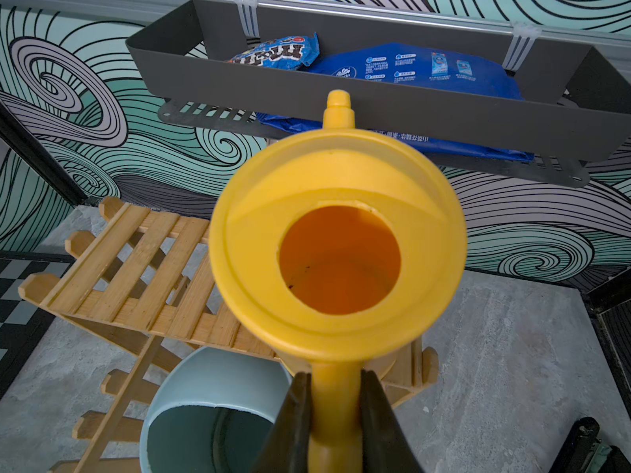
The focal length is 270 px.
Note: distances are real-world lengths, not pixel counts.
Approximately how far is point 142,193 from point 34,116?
206mm

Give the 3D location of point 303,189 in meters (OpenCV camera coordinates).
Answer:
(-0.004, -0.017, 0.100)

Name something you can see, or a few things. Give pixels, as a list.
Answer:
- yellow watering can (335, 245)

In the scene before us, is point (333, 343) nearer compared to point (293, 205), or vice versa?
point (333, 343)

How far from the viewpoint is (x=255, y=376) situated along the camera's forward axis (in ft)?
0.734

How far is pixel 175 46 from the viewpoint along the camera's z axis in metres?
0.277

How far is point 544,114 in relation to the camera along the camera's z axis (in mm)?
183

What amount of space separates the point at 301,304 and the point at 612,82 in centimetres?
30.9

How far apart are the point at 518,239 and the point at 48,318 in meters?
0.842

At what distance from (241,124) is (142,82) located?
294mm

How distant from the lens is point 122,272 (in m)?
0.234

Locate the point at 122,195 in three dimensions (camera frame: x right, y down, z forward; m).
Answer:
(-0.451, -0.091, 0.650)

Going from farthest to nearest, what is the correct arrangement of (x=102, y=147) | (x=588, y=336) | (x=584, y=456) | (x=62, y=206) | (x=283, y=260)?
1. (x=62, y=206)
2. (x=102, y=147)
3. (x=588, y=336)
4. (x=584, y=456)
5. (x=283, y=260)

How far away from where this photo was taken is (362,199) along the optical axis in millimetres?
98

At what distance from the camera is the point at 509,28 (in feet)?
0.816

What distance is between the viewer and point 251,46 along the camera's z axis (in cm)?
30.8

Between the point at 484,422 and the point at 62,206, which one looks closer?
the point at 484,422

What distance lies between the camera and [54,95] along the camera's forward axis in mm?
484
